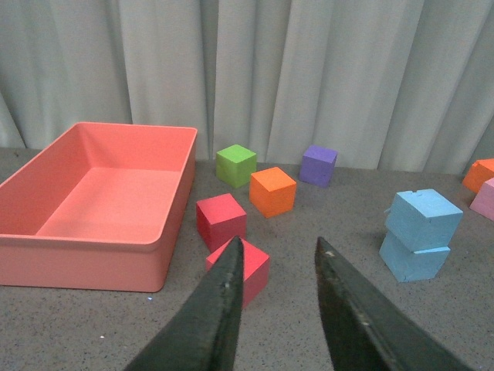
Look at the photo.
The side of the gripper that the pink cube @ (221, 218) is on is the left.
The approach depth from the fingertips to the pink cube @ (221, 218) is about 296 millimeters.
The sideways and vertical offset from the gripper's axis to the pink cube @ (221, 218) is 46 millimeters left and 197 millimeters down.
